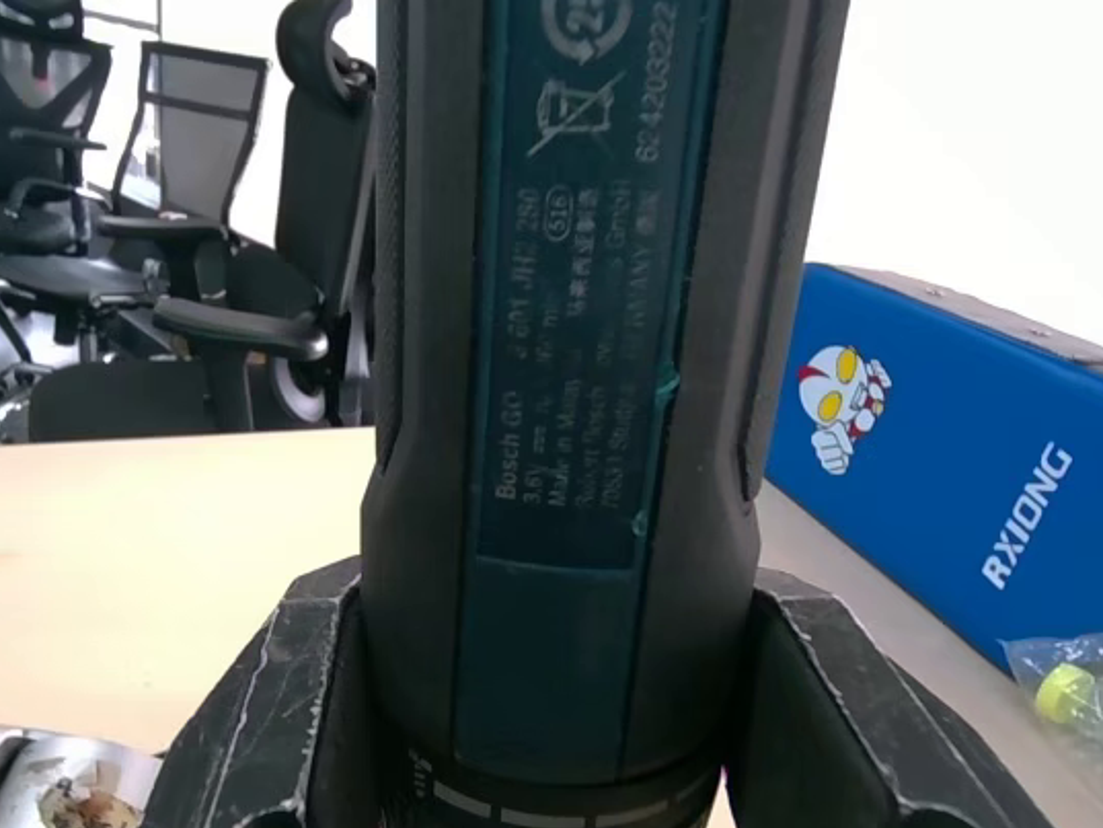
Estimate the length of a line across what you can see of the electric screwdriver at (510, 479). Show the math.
True span ≈ 3.1 cm
Endpoints: (374, 475), (756, 487)
Span in the image = √((756 − 374)² + (487 − 475)²) = 382 px
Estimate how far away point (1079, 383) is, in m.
0.49
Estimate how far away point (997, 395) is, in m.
0.53
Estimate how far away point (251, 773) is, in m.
0.06
